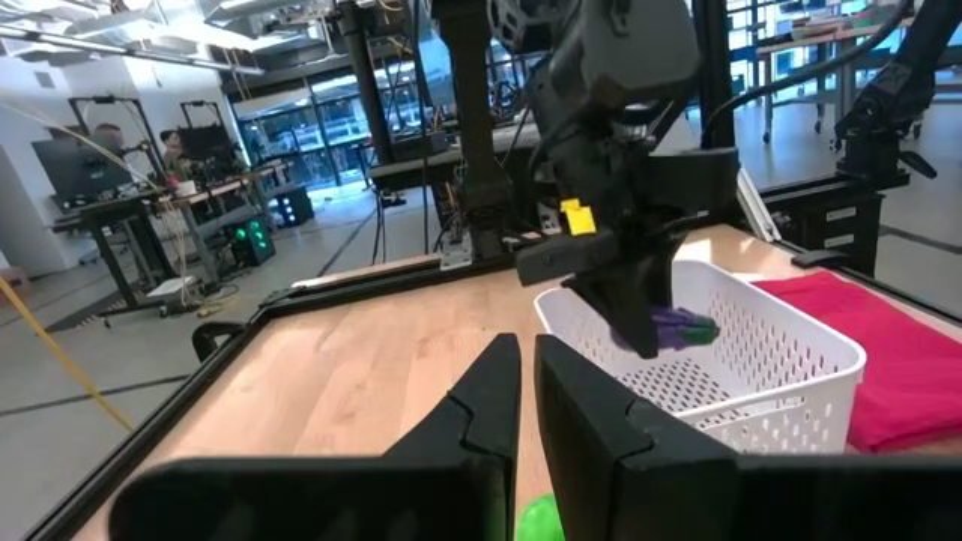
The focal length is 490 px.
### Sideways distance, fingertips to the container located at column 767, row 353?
18.5 cm to the right.

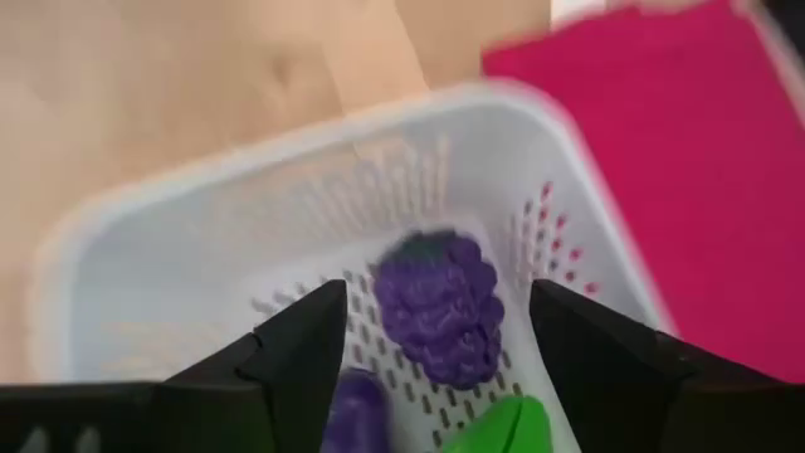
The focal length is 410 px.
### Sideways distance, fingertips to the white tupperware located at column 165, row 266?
9.3 cm to the left.

